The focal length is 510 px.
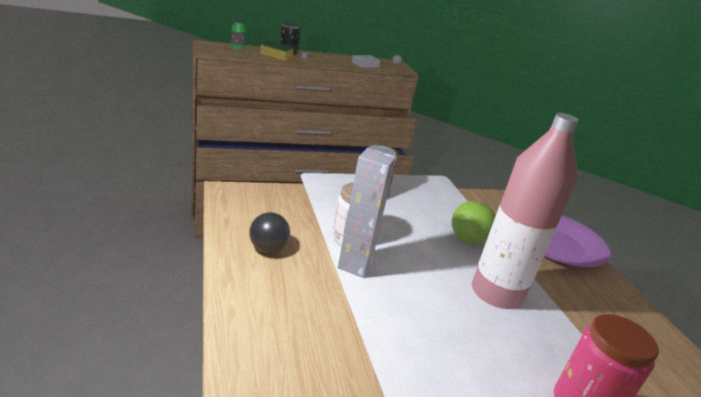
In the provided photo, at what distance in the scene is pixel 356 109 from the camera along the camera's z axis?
2171 millimetres

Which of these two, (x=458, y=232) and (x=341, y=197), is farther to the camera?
(x=458, y=232)

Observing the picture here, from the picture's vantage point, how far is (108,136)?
2.664 m

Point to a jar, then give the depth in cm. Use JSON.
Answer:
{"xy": [608, 360], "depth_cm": 58.7}

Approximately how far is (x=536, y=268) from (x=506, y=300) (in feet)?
0.230

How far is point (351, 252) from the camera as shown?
0.808 m

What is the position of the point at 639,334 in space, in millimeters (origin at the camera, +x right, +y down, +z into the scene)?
(345, 162, 609)

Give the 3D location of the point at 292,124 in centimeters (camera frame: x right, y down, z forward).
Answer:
(-21.9, -27.7, 191.4)

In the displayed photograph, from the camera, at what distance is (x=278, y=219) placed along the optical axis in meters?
0.815

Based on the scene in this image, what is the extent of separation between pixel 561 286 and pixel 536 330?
0.494ft

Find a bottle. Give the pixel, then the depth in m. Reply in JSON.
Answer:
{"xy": [527, 217], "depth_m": 0.733}

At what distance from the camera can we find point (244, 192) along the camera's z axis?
992 millimetres

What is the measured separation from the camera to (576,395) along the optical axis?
626 mm

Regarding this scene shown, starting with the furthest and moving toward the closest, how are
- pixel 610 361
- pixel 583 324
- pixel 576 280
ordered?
1. pixel 576 280
2. pixel 583 324
3. pixel 610 361

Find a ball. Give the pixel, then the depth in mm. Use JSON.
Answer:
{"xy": [269, 232], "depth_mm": 800}

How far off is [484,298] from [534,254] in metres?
0.115

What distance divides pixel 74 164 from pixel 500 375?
227.6 cm

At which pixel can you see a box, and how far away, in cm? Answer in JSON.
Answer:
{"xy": [365, 211], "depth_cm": 76.6}

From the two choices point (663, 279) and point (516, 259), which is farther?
point (663, 279)

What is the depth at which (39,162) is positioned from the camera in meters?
2.332

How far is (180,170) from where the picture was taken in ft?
8.135
